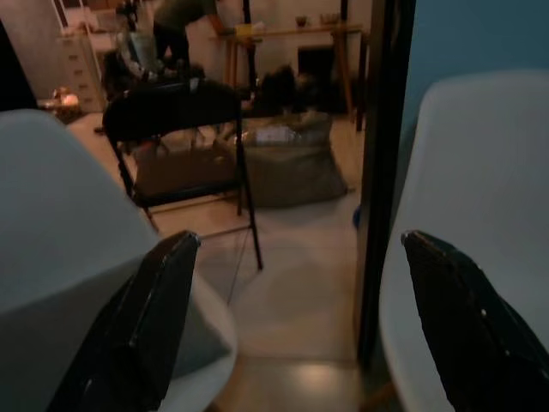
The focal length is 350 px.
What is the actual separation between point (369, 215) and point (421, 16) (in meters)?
0.391

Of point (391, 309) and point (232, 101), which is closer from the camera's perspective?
point (391, 309)

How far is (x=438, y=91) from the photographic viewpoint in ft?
1.742

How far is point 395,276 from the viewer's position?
0.577m

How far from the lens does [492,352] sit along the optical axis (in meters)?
0.068

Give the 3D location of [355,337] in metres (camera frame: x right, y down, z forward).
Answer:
(0.239, 0.397, 1.055)

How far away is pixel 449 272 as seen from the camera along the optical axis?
0.084 m

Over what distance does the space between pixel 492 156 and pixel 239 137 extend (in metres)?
0.832

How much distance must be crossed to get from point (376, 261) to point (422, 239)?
2.347 ft

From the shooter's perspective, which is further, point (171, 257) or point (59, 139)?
point (59, 139)

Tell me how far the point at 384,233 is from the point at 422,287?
0.670m

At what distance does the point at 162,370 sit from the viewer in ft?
0.265

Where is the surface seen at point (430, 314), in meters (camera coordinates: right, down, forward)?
(0.041, 0.029, 0.092)

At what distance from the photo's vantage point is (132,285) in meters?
0.078

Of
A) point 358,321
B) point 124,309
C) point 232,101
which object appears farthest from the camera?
point 232,101

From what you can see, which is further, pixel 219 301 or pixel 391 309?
pixel 219 301

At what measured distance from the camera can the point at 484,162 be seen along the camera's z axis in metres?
0.556

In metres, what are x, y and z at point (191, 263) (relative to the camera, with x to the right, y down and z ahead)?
(-0.026, 0.017, 0.106)

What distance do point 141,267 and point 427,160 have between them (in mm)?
529

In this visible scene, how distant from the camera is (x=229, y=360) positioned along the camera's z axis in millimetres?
568

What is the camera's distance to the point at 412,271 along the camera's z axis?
4.21 inches

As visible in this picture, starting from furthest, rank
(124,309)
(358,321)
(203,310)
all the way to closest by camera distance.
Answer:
(358,321)
(203,310)
(124,309)

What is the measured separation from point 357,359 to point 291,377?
0.203 m
